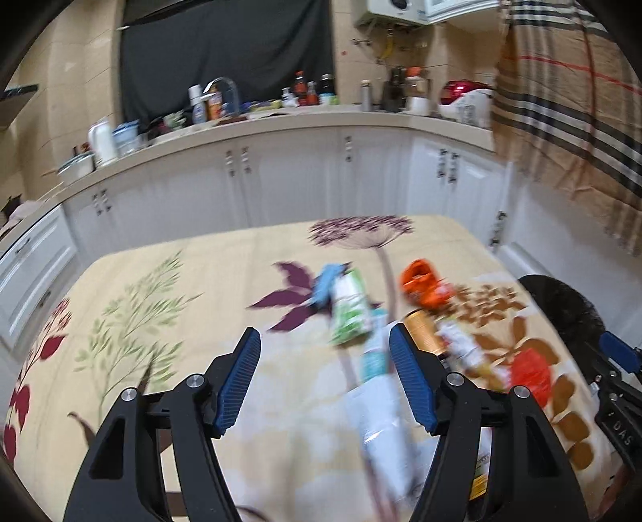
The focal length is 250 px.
[request] Identify the one closer to the camera: point (263, 445) or point (286, 105).
[reply] point (263, 445)
[request] Is point (280, 190) nearer to the camera than point (326, 225), or the other way round?
[reply] point (326, 225)
[request] Distance from point (166, 210) to point (429, 279), in centimetres? Leave out the unit.
[reply] 117.7
